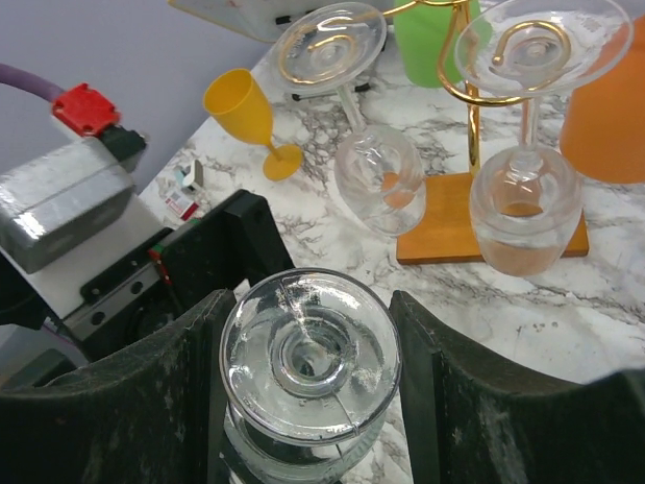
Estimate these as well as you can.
- the point at column 94, row 338 distance from lens (inches): 6.9
- distance from the point at column 178, row 465 to the point at column 331, row 118 (inches): 26.4
- range the point at column 163, row 297 to the point at column 532, row 183 (inches): 8.6
- closer: the point at column 331, row 118 or the point at column 575, row 53: point at column 575, row 53
- camera depth of the point at column 178, row 465 (inches): 3.4
